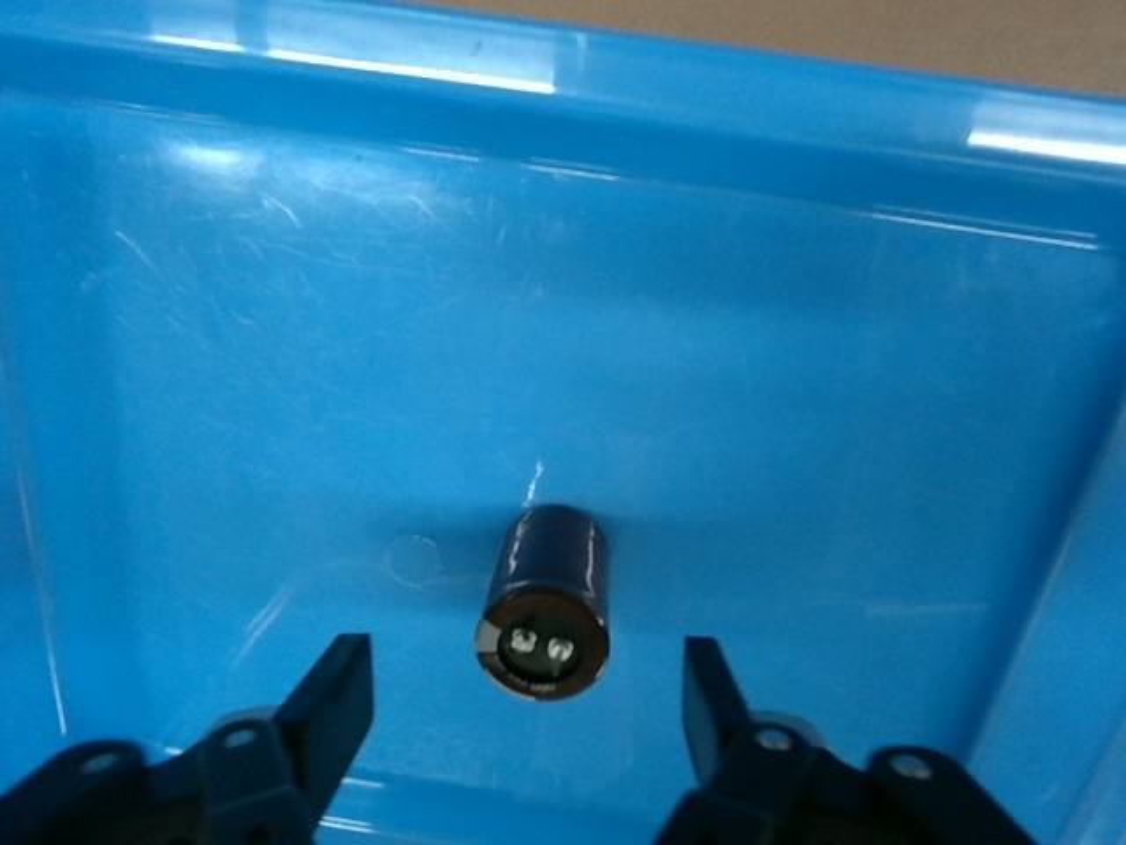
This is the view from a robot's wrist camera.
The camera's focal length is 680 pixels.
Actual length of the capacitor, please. 5.0 cm.
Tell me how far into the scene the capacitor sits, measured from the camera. 15.0 cm.
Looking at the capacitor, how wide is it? 2.8 cm.
